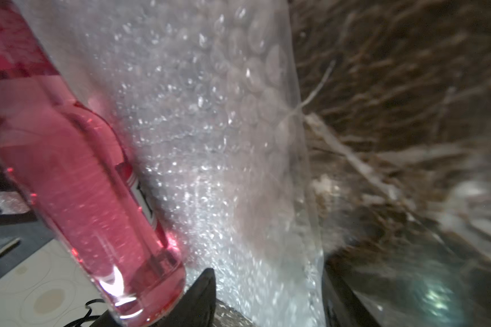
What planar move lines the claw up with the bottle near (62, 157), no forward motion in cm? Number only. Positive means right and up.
[-12.6, 4.2]
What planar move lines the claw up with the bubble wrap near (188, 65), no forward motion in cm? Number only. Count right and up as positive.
[-3.6, 8.8]
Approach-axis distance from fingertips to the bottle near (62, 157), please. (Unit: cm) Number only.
4.2
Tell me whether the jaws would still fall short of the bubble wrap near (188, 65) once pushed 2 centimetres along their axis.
yep
